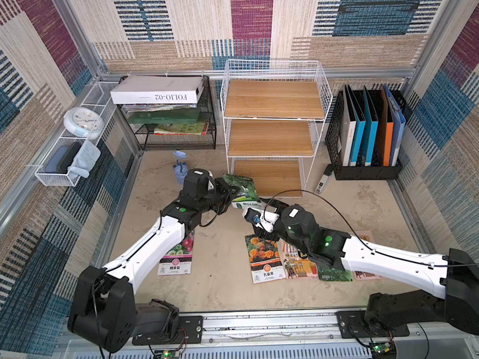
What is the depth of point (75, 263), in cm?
82.7
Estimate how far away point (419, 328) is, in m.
0.749
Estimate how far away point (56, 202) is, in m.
0.744
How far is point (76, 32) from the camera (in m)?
0.813
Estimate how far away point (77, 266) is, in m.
0.831
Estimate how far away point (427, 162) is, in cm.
94.3
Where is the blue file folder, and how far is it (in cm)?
(398, 120), 88.6 cm
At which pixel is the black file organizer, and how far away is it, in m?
(364, 128), 0.899 m
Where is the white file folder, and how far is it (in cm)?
(349, 123), 88.2 cm
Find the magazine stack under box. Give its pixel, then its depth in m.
(127, 108), 0.797 m
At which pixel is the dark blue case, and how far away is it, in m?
(59, 163), 0.652 m
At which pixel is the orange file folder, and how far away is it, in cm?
(387, 150), 98.9 cm
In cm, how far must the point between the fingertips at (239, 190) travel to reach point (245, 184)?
3.6
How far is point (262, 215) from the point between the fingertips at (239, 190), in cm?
21.9
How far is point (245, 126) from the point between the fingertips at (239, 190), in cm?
27.5
